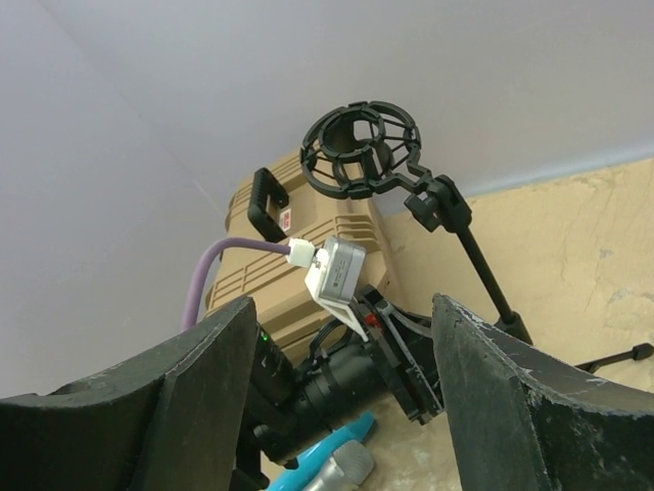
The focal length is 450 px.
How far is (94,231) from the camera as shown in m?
0.874

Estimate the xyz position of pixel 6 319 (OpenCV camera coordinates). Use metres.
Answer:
(-0.525, 0.122, 0.740)

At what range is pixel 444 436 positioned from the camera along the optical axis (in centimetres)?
49.4

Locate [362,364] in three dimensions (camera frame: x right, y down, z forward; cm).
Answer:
(2.7, 9.1, 33.7)

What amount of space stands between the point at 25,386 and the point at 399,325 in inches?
28.21

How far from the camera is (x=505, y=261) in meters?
0.630

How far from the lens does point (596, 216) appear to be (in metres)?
0.598

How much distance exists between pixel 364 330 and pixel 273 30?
1.948 ft

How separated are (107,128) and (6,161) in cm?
20.4

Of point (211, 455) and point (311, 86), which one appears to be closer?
point (211, 455)

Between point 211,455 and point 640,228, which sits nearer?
point 211,455

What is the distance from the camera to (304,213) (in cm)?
62.9

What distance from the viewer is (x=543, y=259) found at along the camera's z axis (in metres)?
0.596

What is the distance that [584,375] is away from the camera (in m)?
0.079

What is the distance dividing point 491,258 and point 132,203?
722 millimetres

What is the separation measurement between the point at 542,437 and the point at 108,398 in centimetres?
6.8

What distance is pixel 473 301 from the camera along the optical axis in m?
0.609

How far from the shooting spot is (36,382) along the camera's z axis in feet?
2.488

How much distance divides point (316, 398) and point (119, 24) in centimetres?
81.5

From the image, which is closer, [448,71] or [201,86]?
[448,71]

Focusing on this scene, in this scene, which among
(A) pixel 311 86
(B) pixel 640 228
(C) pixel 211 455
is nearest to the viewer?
(C) pixel 211 455

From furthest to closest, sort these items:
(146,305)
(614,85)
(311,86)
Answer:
(146,305), (311,86), (614,85)

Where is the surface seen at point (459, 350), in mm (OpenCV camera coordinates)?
(35, 28, 116)
